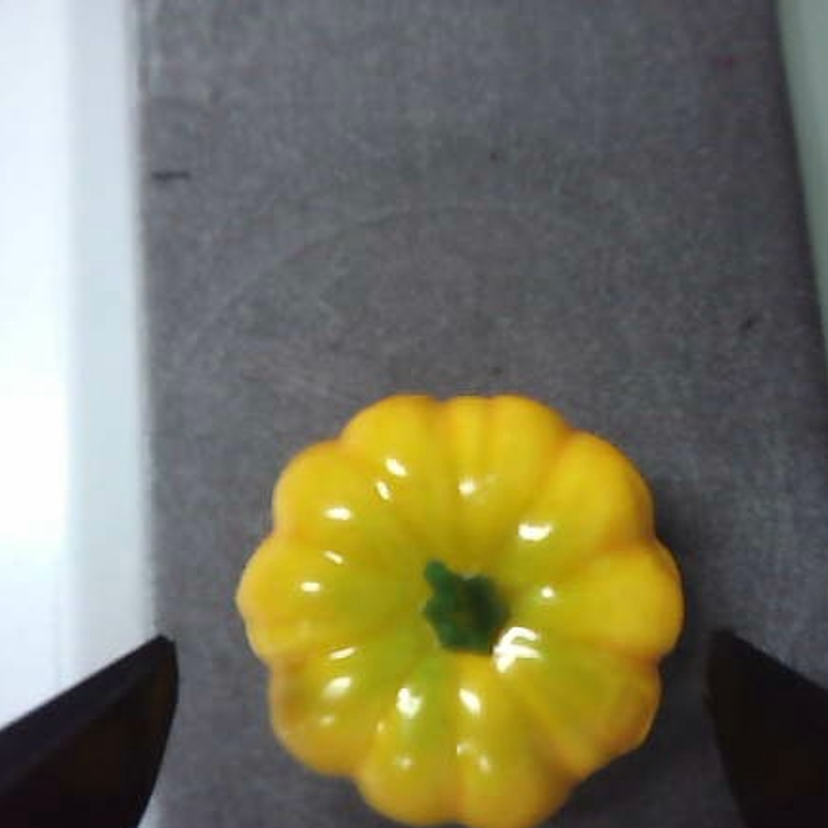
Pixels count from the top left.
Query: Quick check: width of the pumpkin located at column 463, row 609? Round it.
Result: 0.07m.
